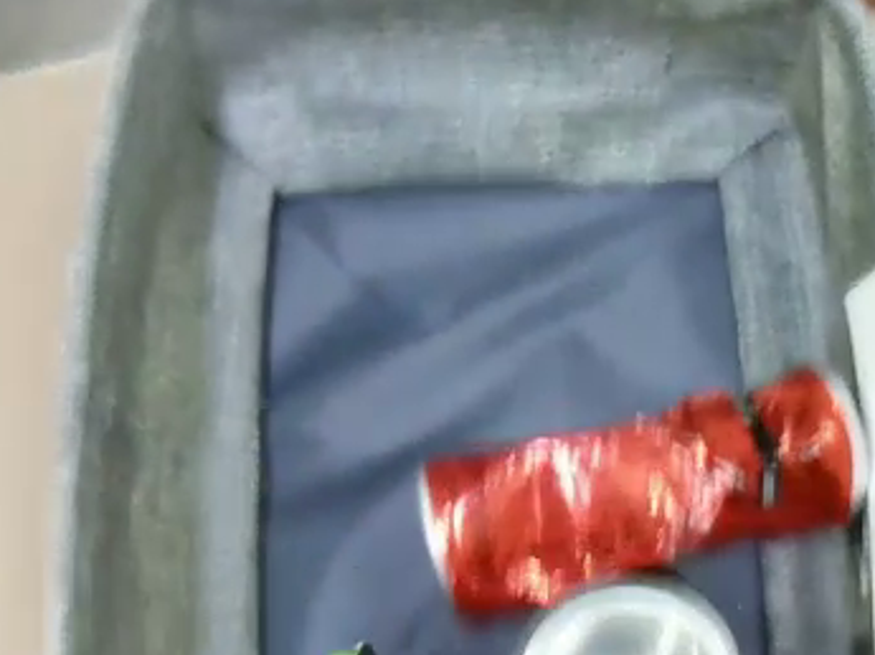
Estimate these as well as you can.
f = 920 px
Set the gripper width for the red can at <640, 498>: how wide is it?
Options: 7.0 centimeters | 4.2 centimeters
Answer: 4.2 centimeters
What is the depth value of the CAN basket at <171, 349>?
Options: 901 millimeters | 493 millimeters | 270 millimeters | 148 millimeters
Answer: 270 millimeters
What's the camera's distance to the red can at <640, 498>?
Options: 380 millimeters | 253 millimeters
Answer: 253 millimeters
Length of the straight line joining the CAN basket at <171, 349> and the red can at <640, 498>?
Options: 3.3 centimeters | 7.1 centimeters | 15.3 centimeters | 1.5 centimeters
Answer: 15.3 centimeters
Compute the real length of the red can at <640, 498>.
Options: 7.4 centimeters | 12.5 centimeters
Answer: 12.5 centimeters
